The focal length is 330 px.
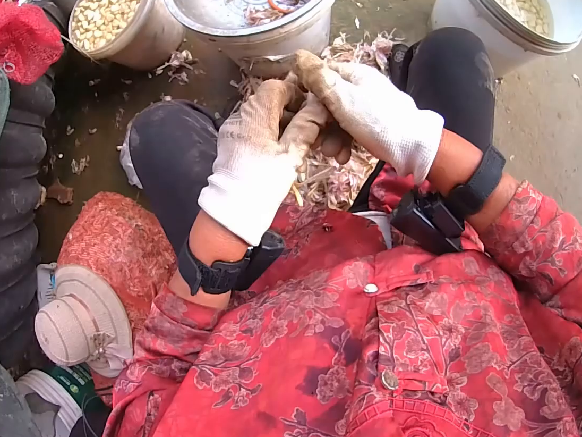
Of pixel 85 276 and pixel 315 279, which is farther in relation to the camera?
pixel 85 276

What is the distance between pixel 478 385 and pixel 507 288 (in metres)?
0.100

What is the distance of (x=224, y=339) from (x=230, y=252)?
72 millimetres

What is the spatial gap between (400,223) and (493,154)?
99 millimetres

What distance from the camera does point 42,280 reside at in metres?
0.911

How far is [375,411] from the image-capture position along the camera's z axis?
0.464 feet

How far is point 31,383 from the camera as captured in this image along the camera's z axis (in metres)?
0.646

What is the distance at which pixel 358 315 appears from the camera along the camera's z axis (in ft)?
0.738

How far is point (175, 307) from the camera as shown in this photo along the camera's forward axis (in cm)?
27.5

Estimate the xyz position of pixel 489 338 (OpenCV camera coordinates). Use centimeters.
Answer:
(13.0, 7.8, 17.5)

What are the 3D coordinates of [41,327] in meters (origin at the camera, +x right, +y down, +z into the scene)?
(-0.571, 0.252, 0.558)

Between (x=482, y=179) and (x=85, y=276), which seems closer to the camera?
(x=482, y=179)

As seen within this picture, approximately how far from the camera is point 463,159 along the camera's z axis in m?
0.219

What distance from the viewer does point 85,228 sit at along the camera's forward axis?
723mm

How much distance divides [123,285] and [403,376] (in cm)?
70.2

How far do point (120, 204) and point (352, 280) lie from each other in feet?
2.414

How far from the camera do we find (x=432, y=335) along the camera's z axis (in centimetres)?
18.3

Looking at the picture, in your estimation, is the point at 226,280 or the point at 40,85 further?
the point at 40,85

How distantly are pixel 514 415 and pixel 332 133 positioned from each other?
0.843ft

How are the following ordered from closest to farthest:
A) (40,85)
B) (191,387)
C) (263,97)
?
(191,387)
(263,97)
(40,85)

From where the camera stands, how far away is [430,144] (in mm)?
219

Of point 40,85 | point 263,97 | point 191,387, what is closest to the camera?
point 191,387

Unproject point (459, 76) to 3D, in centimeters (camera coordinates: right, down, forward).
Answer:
(19.9, -16.7, 32.2)
